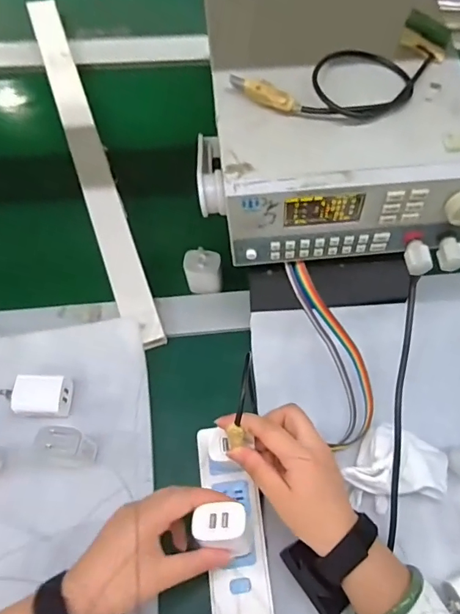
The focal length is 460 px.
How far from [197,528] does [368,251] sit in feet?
0.922

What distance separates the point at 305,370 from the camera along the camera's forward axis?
492 millimetres

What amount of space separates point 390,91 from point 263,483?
33.2cm

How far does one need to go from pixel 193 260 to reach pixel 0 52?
584 mm

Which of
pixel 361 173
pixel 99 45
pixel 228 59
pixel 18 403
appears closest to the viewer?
pixel 361 173

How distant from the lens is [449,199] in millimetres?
371

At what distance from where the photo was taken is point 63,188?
735 millimetres

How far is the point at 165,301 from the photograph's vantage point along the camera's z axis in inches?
21.98

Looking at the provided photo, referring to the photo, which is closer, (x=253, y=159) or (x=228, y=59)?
(x=253, y=159)

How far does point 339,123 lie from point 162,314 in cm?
28.1

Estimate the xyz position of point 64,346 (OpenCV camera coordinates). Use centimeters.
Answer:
(-17.2, 4.5, 51.0)

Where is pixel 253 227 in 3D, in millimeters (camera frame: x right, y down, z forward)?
(21, -62, 391)

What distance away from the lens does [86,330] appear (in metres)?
0.512

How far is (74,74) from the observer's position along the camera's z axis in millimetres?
724

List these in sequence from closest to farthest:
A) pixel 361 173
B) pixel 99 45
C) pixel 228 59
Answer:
pixel 361 173 < pixel 228 59 < pixel 99 45

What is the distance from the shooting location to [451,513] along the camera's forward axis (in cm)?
40.8

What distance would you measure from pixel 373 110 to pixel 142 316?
301 millimetres

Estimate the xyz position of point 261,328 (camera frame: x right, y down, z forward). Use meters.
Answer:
(0.036, 0.025, 0.502)

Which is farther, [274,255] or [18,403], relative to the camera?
[18,403]

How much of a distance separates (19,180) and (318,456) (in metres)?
0.562

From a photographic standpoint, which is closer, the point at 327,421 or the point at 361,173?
the point at 361,173

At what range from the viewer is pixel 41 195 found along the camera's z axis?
72.0 cm

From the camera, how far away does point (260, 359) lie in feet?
1.637
